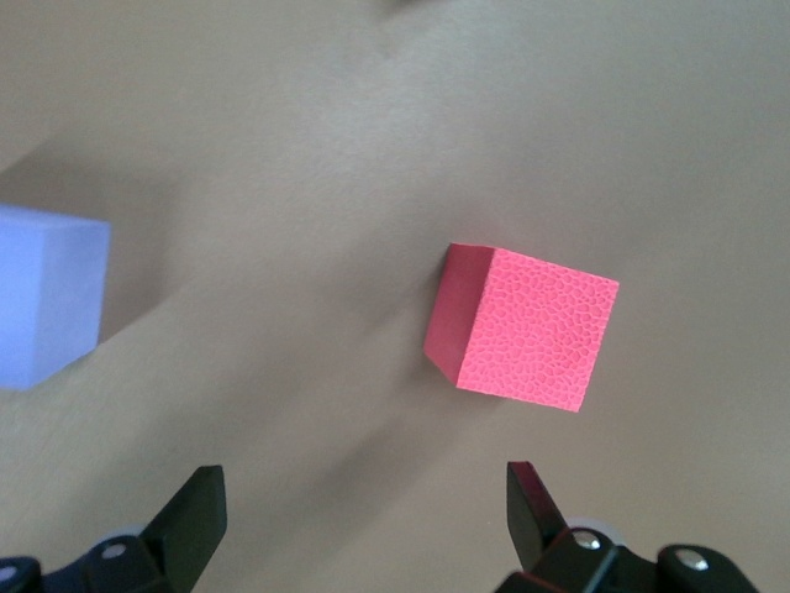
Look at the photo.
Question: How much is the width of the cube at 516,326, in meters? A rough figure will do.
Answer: My estimate is 0.08 meters.

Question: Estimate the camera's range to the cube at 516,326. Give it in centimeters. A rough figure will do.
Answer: It's 20 centimeters away.

